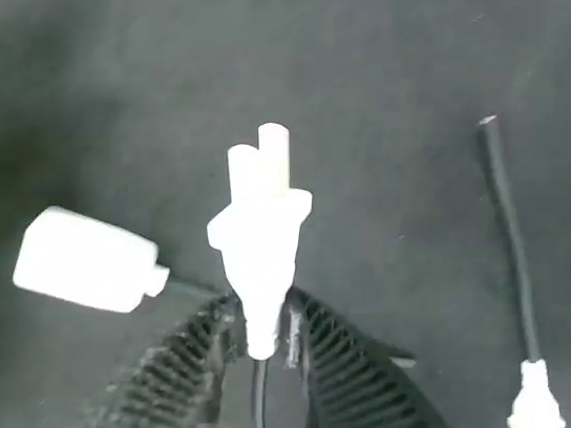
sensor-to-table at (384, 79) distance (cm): 18.7
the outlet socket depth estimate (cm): 19.3
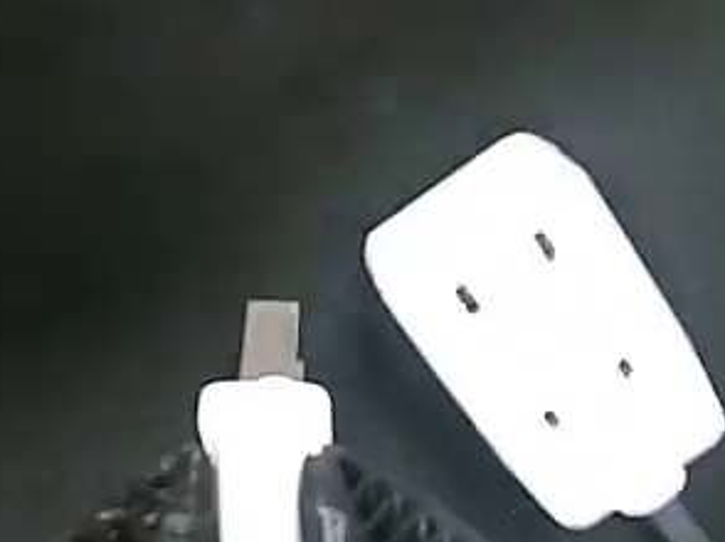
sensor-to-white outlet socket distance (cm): 14.5
